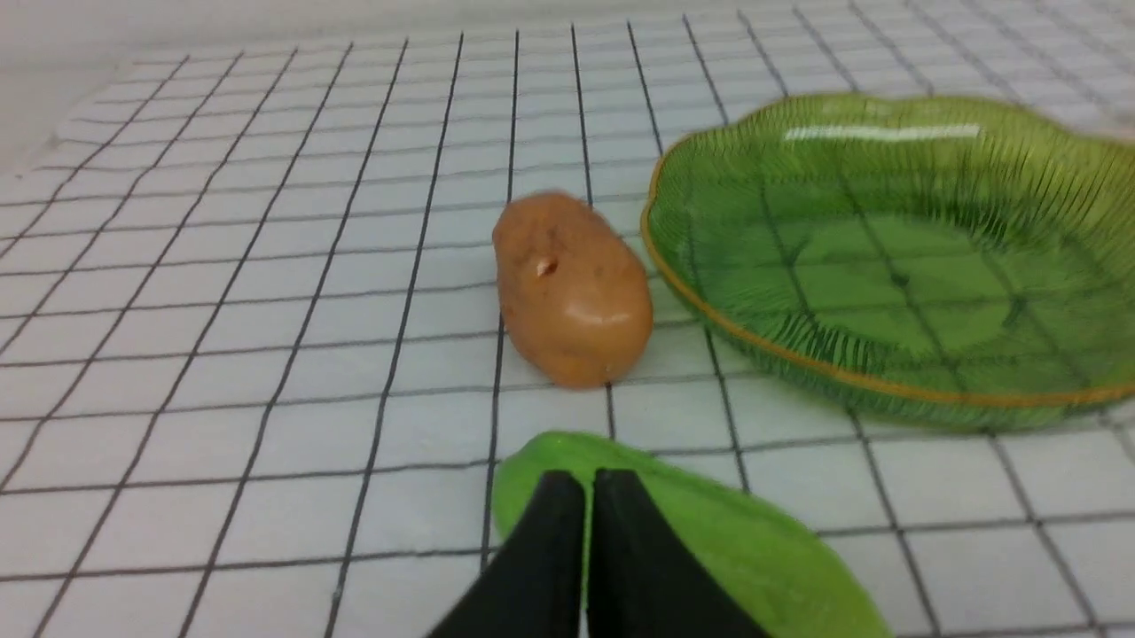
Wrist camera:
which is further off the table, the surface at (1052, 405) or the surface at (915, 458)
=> the surface at (1052, 405)
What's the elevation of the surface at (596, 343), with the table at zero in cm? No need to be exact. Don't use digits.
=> four centimetres
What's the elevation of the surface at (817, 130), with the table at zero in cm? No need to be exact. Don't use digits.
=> three centimetres
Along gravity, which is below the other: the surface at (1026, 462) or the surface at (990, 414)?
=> the surface at (1026, 462)
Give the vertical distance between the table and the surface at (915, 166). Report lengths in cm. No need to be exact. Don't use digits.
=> two centimetres
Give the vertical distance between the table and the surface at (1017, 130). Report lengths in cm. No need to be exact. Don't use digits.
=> four centimetres
